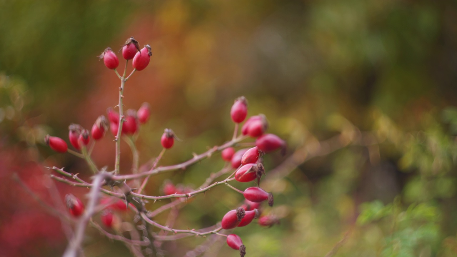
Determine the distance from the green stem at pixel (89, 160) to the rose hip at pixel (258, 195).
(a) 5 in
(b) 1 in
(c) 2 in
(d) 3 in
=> a
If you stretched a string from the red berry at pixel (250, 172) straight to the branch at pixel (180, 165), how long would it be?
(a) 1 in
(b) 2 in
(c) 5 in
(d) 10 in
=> b
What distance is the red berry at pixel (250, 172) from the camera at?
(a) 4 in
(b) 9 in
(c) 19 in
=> b
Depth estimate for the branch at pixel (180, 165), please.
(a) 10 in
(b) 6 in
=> a
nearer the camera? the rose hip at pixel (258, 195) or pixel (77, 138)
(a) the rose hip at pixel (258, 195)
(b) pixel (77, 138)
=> a
